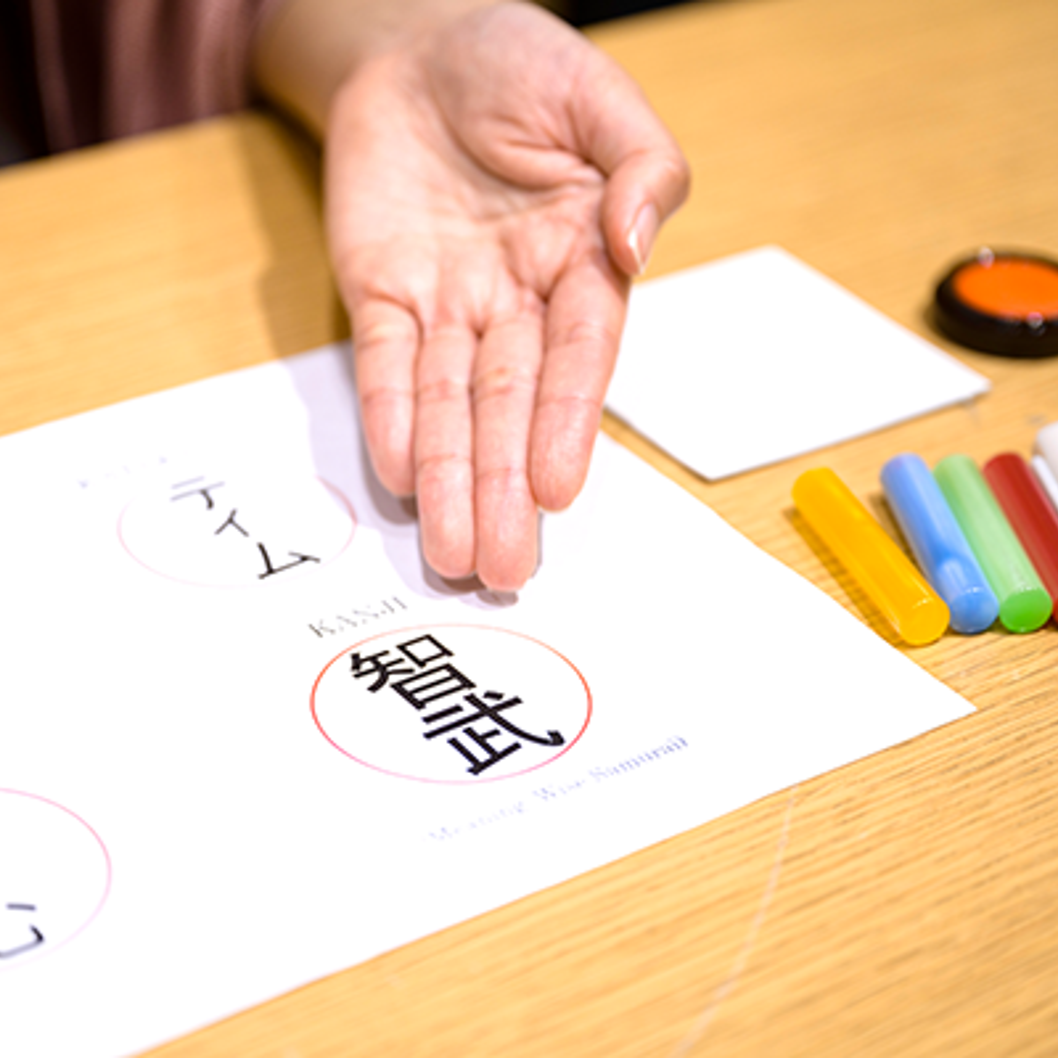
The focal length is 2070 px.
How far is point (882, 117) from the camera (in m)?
0.701
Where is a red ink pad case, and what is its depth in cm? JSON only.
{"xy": [1014, 305], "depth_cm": 58.4}
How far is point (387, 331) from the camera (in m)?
0.545
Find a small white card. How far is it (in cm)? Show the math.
Pixel: (771, 366)
Endpoints: (620, 361), (985, 379)
Size in the image = sqrt((985 - 620)**2 + (379 - 361)**2) = 365 px
True size ~ 10.1 cm
Depth = focal length * true size / size in the image = 2070 * 10.1 / 365 = 57.3 cm
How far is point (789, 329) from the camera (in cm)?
58.8
